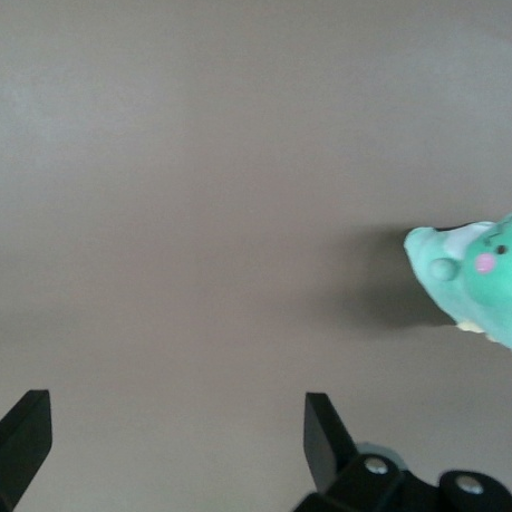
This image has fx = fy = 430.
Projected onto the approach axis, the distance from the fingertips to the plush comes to 20cm.
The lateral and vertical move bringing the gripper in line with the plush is 25cm to the right and 1cm up.
